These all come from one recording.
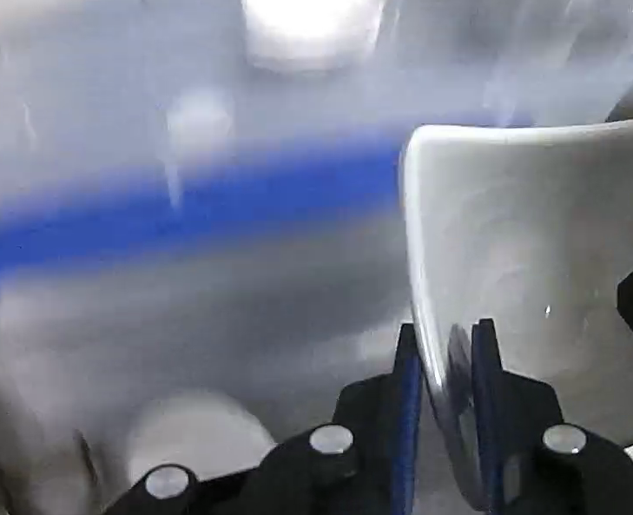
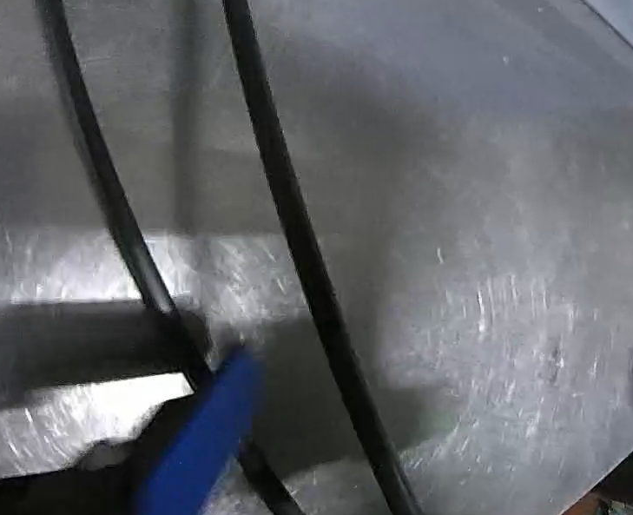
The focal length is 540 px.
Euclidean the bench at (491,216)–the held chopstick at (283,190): 0.11 meters.
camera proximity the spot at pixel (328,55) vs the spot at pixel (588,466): The spot at pixel (328,55).
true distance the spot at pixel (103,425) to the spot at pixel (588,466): 0.33 meters.
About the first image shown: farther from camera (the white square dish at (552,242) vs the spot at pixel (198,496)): The white square dish at (552,242).
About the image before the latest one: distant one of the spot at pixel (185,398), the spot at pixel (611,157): The spot at pixel (185,398).
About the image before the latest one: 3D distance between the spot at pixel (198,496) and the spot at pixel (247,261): 0.23 meters.
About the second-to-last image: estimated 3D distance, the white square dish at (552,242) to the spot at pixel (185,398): 0.20 meters.
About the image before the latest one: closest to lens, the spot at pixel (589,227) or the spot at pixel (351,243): The spot at pixel (589,227).
